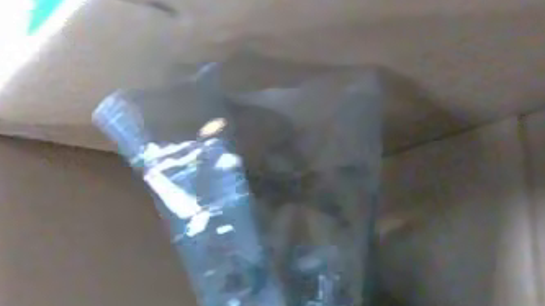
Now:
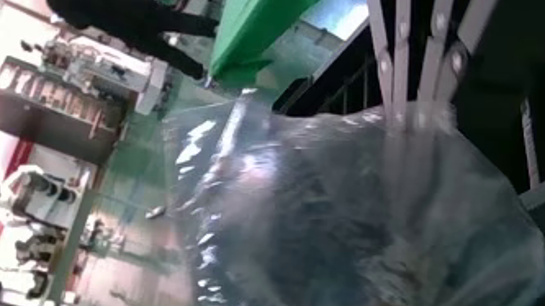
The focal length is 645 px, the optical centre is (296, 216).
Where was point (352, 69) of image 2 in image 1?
out of view
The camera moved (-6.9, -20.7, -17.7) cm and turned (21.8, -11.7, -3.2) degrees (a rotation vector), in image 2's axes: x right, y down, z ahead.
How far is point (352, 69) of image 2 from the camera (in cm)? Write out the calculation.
Same point in image 1: out of view, so can't triangulate
Depth by eye ≈ 65.6 cm
